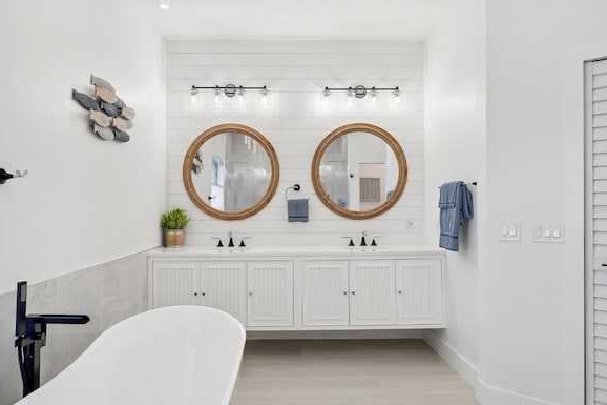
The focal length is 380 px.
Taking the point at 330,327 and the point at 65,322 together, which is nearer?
the point at 65,322

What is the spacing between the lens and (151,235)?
339cm

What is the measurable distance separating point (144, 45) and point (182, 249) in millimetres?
1830

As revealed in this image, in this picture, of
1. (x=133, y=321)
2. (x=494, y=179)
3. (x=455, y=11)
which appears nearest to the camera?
(x=133, y=321)

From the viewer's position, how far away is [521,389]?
2.44 metres

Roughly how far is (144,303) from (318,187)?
6.30ft

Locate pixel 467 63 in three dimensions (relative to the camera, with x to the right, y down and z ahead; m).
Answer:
(1.25, -1.06, 2.93)

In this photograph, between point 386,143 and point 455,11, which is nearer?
point 455,11

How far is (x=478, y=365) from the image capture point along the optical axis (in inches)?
105

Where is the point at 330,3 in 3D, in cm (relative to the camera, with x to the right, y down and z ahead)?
(22, -166, 319)

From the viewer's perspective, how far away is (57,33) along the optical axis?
6.49ft

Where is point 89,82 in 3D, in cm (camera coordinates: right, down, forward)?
(-132, -74, 233)

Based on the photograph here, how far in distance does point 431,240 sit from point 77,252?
299cm

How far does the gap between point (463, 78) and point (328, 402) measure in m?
2.62

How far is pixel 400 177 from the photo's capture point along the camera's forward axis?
3.88 metres

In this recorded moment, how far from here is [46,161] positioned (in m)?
1.90

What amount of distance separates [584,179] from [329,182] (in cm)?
211

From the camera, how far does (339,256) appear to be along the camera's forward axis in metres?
3.32

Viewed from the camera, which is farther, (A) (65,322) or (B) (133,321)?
(B) (133,321)

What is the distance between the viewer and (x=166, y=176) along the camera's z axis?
3.80m

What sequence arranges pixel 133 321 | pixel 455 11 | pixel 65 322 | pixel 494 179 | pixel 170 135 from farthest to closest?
1. pixel 170 135
2. pixel 455 11
3. pixel 494 179
4. pixel 133 321
5. pixel 65 322

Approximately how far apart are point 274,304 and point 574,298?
7.06 feet

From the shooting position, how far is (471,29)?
2.89 meters
